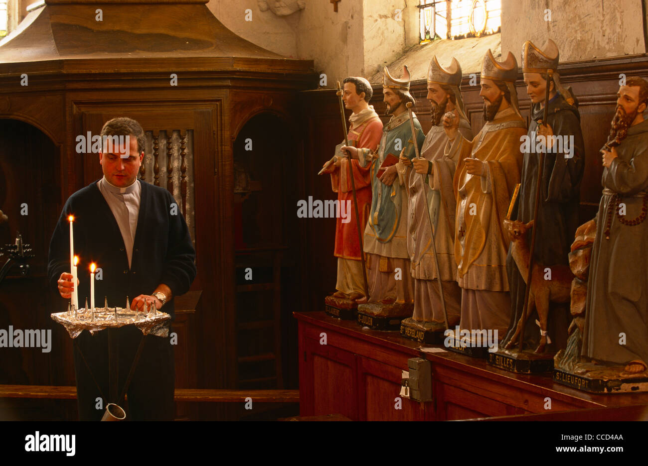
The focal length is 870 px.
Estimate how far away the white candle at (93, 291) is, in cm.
319.9
